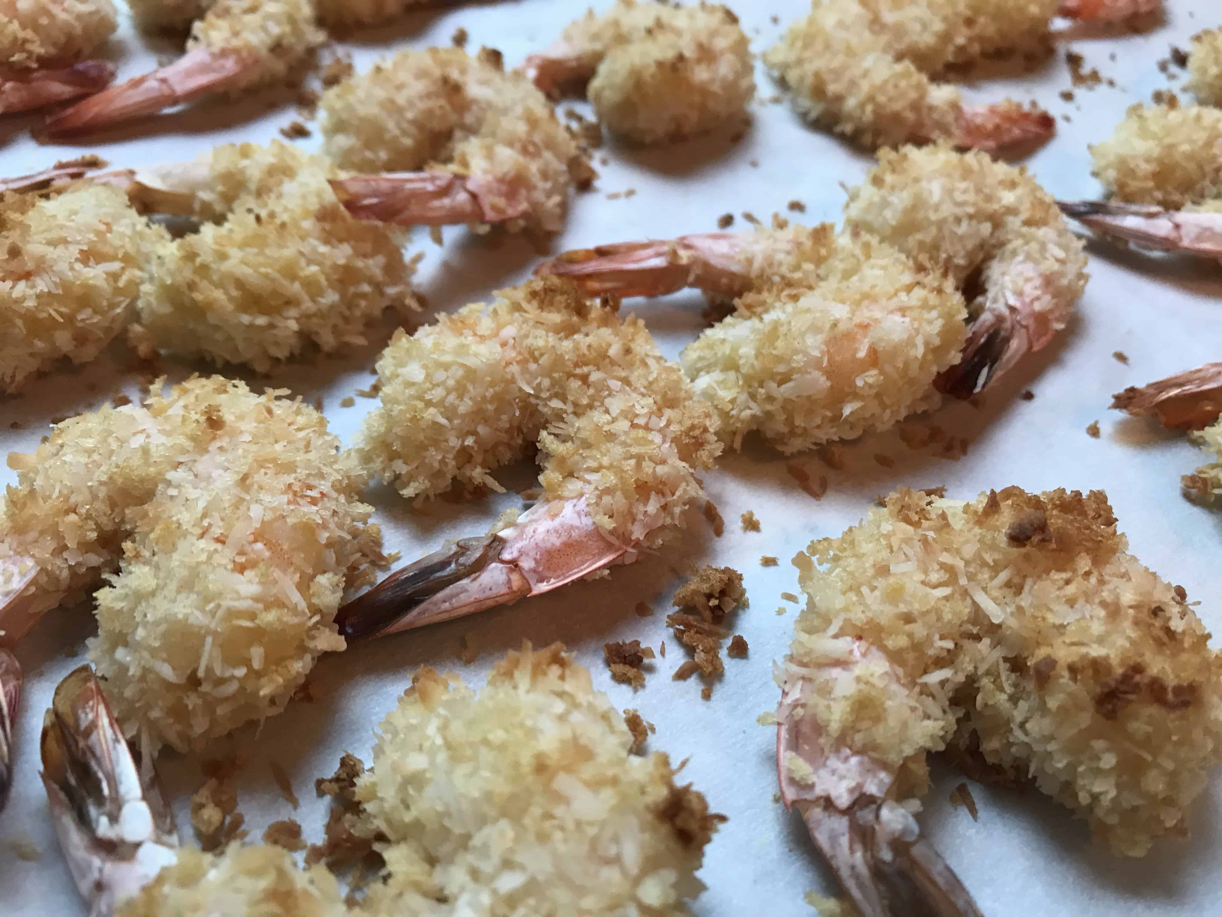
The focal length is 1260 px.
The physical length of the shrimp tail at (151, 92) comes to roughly 3.9 cm.
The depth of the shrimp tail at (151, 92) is 22.4 cm.
